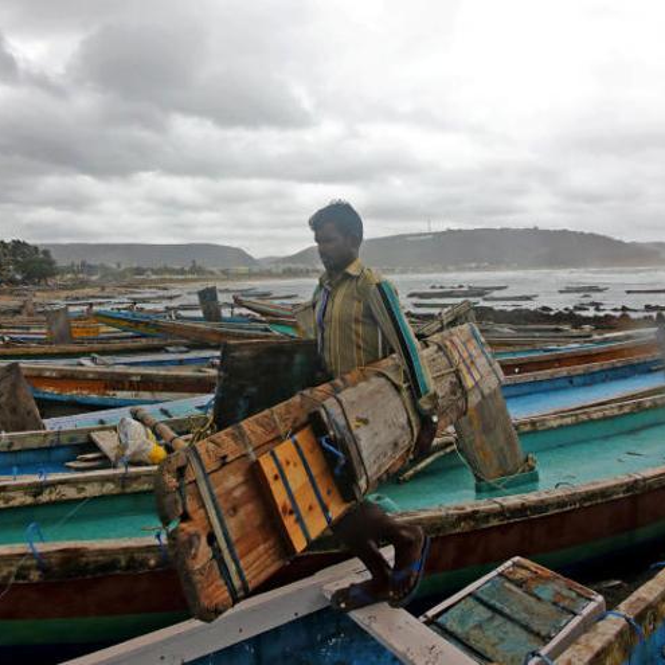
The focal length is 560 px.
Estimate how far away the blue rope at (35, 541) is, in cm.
310.4
